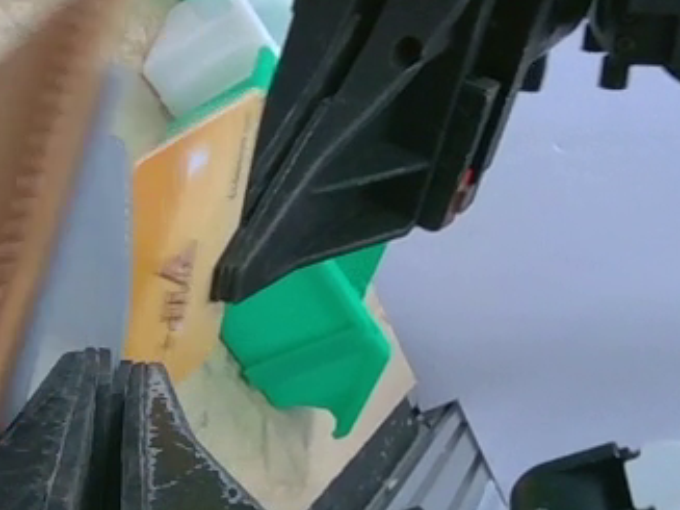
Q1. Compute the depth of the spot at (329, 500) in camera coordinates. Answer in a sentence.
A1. The z-distance from the camera to the spot at (329, 500) is 0.53 meters.

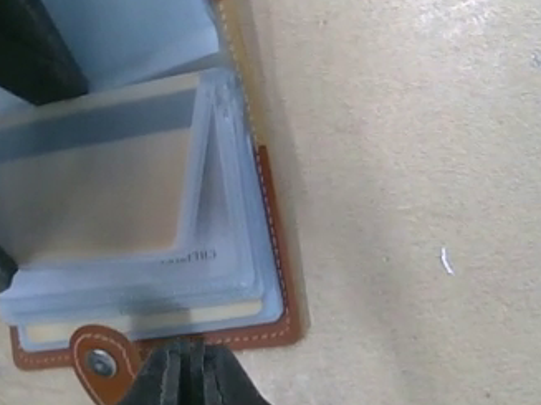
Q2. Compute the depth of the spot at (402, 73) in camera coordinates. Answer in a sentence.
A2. The z-distance from the camera to the spot at (402, 73) is 0.20 meters.

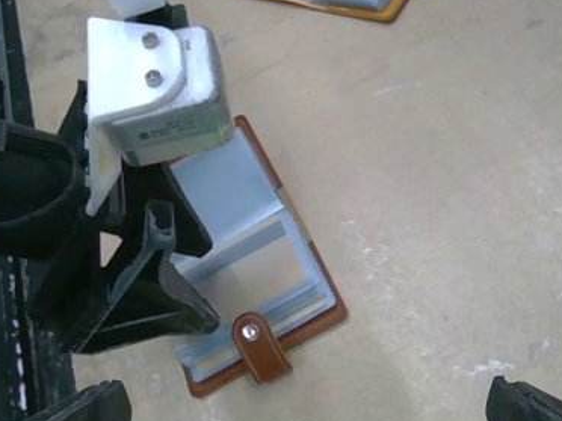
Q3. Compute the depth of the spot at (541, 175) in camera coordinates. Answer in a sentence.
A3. The z-distance from the camera to the spot at (541, 175) is 0.37 meters.

